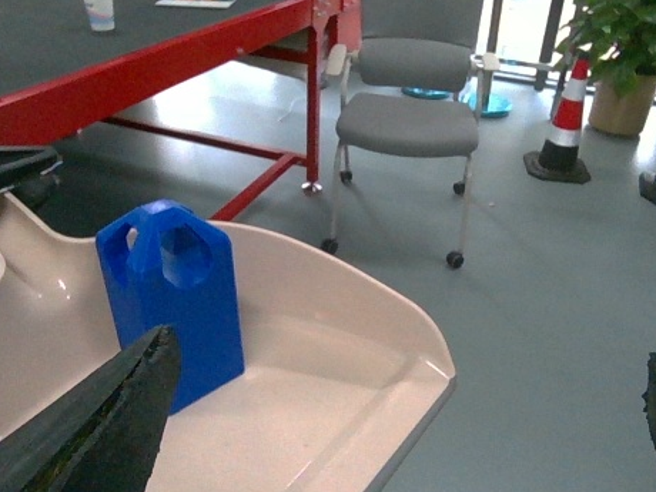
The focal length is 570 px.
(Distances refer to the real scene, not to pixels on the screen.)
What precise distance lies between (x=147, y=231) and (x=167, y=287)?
0.082 ft

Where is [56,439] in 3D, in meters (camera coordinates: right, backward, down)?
(-0.033, -0.073, 0.024)

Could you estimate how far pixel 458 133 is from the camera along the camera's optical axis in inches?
72.39

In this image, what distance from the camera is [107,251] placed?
0.844 feet

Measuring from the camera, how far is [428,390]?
0.276 meters

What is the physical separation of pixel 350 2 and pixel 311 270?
217.7 centimetres

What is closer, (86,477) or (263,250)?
(86,477)

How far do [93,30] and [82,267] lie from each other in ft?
4.306

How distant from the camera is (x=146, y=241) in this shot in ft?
0.797

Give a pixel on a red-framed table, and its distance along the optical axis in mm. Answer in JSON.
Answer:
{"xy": [167, 66], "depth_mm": 1333}

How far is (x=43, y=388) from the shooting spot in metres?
0.275

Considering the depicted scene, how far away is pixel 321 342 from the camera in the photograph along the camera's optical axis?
30.4cm

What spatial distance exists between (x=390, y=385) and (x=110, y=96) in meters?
1.089

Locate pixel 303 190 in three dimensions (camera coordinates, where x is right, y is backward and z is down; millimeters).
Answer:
(-104, -2423, -238)

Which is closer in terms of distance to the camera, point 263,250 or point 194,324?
point 194,324

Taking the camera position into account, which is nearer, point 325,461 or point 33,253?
point 325,461

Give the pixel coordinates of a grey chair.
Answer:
(410, 80)

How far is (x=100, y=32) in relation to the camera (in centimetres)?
139.1

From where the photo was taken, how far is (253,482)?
0.248 meters
